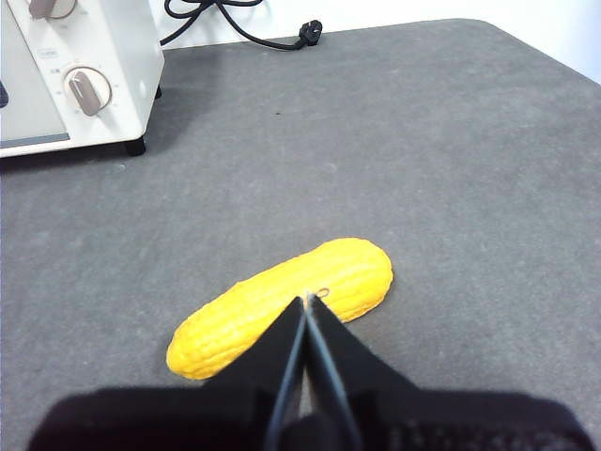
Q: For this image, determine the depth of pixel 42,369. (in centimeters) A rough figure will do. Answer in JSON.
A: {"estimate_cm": 24}
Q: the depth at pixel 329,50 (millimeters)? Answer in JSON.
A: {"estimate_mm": 649}
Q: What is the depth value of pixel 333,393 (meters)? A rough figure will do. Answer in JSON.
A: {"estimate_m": 0.08}
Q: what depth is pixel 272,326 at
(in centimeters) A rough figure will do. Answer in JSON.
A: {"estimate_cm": 11}
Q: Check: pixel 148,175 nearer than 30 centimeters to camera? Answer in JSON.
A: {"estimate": false}
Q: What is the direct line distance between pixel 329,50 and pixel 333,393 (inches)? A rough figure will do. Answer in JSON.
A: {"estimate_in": 25}
